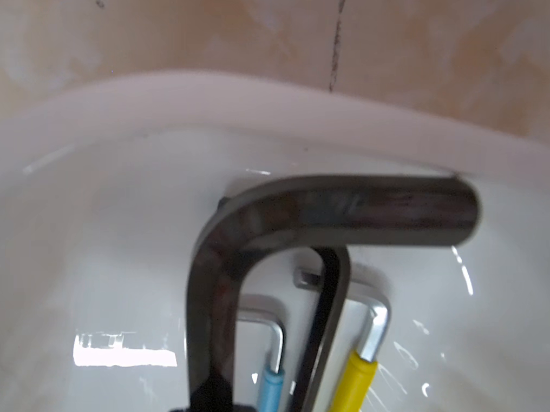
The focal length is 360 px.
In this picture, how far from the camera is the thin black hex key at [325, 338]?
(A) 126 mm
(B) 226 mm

A

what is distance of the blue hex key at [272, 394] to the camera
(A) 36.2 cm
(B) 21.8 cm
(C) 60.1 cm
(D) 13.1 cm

D

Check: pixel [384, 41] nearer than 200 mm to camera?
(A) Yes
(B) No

A

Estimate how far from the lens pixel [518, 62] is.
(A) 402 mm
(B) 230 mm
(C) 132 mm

C

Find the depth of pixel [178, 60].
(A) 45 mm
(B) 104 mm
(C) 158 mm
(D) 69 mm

B

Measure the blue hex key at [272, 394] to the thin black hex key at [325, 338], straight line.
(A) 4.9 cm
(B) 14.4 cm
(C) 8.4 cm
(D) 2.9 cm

D

